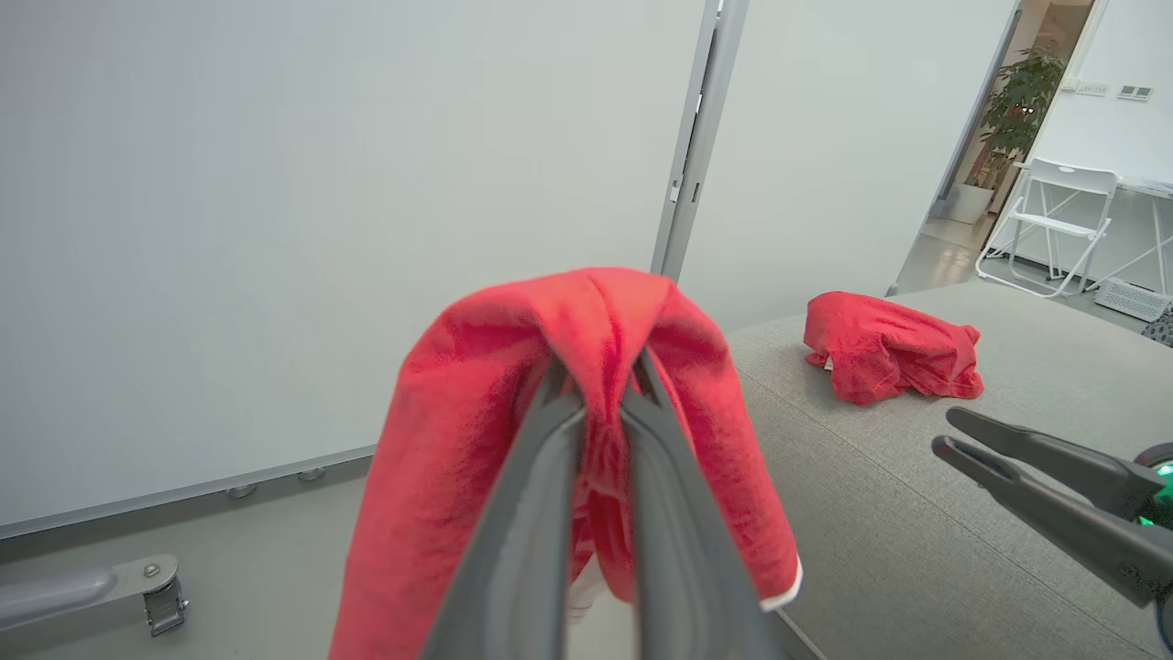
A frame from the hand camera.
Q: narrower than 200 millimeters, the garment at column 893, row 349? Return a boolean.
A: True
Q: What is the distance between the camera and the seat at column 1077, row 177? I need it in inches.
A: 106.1 inches.
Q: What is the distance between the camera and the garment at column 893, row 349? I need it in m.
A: 0.483 meters.
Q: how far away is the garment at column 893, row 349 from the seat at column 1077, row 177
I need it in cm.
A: 365.9 centimeters.
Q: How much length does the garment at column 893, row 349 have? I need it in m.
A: 0.190 meters.
